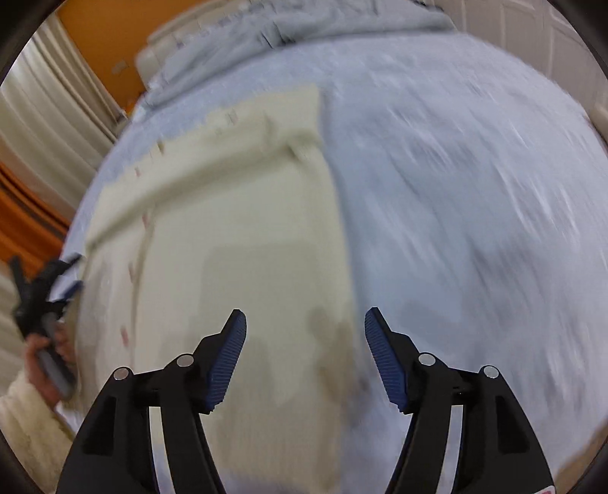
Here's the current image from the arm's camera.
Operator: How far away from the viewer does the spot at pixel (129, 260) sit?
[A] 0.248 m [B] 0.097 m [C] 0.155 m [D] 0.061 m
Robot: [A]
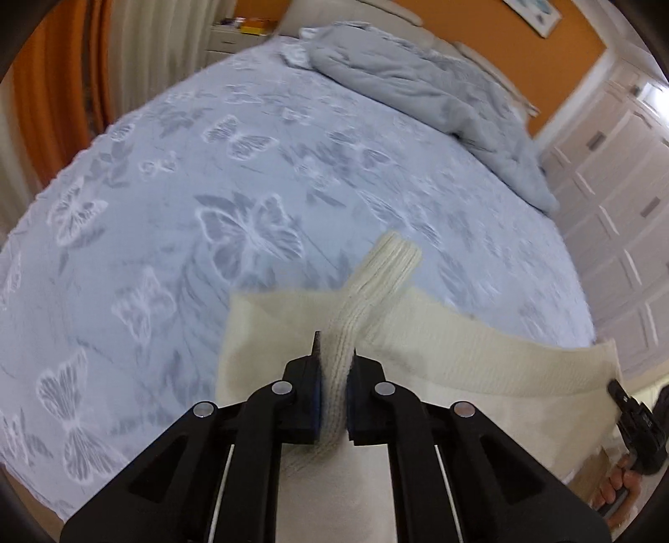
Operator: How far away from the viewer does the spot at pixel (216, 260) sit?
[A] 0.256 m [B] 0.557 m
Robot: [A]
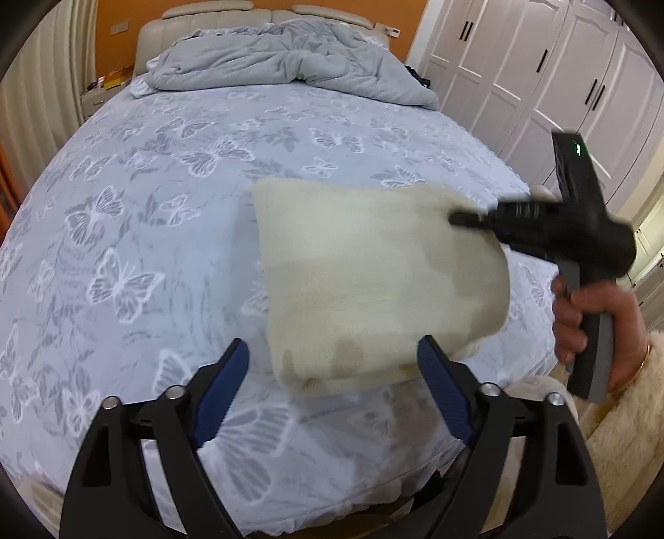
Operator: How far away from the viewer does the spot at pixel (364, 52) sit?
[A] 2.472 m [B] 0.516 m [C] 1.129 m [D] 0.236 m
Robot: [C]
